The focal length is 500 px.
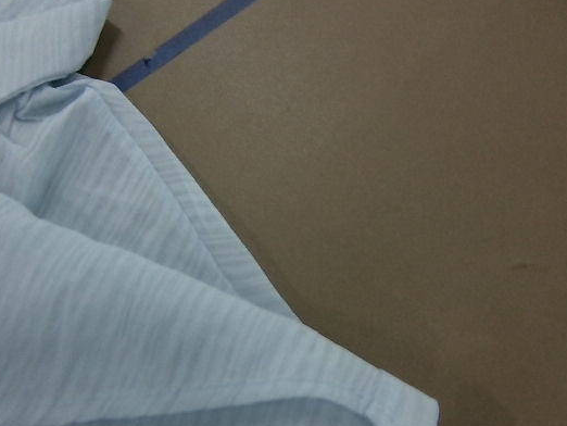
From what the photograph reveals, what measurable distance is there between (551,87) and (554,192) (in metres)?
0.045

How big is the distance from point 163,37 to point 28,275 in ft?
0.393

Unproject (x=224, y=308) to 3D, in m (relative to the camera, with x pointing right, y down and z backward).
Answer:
(-0.020, 0.032, -0.170)

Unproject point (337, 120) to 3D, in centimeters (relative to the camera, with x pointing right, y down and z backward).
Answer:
(2.1, -3.7, -20.2)

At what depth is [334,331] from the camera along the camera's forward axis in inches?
6.85

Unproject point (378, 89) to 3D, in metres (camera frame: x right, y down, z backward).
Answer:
(0.039, -0.050, -0.206)

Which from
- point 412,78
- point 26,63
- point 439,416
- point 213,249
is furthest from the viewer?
point 26,63

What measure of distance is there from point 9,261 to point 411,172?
0.150 meters

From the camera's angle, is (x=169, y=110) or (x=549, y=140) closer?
(x=549, y=140)

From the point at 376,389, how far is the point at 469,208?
7.4cm

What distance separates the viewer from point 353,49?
214 millimetres

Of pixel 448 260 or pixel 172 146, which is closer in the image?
pixel 448 260

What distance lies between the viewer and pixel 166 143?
207mm

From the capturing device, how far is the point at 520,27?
0.692 feet

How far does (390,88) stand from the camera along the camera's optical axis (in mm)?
205

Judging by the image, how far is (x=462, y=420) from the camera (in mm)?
160

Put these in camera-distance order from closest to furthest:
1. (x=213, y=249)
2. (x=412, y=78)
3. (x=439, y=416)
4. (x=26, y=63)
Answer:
(x=439, y=416), (x=213, y=249), (x=412, y=78), (x=26, y=63)

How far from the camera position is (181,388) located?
16.6 cm

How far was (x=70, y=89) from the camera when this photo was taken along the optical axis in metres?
0.217

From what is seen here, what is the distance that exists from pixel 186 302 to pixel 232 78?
0.325ft

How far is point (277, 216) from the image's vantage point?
0.625ft

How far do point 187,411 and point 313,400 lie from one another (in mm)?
42

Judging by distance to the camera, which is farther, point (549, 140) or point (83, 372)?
point (549, 140)
